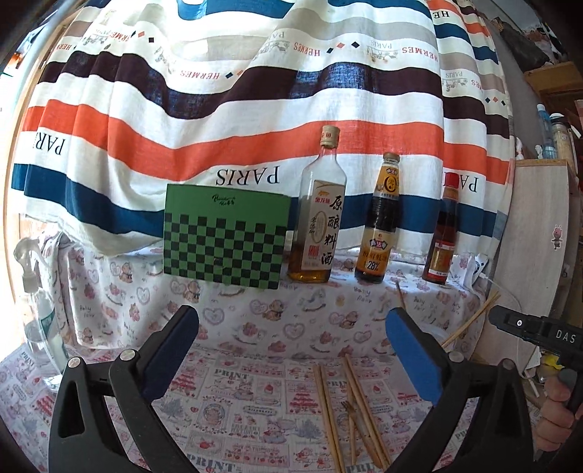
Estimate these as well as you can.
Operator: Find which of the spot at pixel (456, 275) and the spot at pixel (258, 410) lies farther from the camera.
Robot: spot at pixel (456, 275)
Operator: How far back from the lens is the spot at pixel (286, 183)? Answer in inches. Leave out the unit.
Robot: 15.2
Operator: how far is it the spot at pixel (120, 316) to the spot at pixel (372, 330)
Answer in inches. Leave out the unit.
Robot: 18.8
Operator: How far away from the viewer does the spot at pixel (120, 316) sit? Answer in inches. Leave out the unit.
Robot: 12.5
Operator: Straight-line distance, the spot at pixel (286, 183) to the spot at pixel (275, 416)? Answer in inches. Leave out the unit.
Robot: 14.5
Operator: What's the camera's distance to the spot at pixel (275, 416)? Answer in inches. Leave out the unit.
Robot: 9.0
